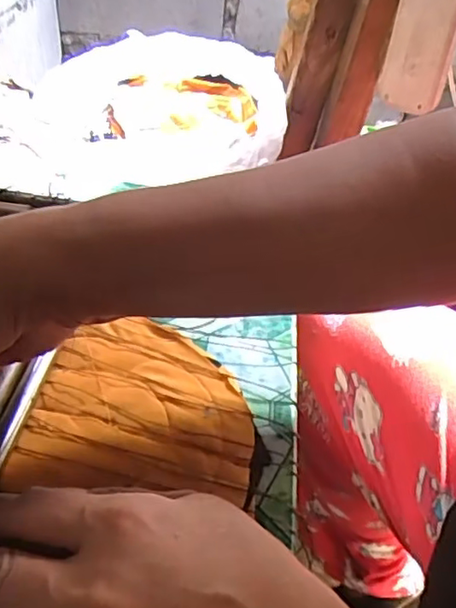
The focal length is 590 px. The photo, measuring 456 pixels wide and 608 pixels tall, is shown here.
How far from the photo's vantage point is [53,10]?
1251 mm

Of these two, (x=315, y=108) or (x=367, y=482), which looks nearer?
(x=367, y=482)

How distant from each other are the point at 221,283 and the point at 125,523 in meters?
0.100

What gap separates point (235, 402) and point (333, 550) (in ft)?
1.590

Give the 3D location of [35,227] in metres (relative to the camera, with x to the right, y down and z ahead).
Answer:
(-0.075, -0.030, 0.228)

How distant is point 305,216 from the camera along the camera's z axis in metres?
0.246

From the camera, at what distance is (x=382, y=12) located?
563mm

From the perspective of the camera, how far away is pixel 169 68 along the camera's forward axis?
70.5cm

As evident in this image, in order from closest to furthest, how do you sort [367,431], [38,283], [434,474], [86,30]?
[38,283] < [434,474] < [367,431] < [86,30]

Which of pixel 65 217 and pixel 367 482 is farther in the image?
pixel 367 482

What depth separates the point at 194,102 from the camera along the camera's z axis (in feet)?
2.253

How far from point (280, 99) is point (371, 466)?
396mm

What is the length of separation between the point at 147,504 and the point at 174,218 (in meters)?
0.108

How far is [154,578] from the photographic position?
196 millimetres

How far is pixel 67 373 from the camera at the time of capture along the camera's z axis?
0.321 meters

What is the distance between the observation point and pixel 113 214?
230 millimetres

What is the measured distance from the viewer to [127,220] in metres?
0.231

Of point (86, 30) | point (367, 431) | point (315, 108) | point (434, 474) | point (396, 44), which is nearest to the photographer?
point (434, 474)

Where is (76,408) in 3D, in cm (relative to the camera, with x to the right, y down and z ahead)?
(-7.7, 5.3, 30.4)

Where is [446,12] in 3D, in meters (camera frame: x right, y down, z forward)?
(0.195, -0.261, 0.522)

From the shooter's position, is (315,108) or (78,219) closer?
(78,219)

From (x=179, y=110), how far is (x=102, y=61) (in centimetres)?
11.5

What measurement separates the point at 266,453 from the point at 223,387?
0.045m
